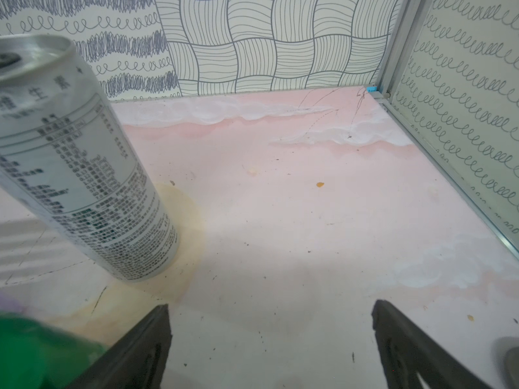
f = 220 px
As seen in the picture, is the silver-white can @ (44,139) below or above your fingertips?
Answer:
above
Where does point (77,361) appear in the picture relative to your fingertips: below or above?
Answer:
below
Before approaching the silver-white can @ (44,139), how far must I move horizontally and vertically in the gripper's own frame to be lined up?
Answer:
left: 8.9cm / up: 6.6cm
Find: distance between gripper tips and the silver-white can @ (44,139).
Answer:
11.3cm
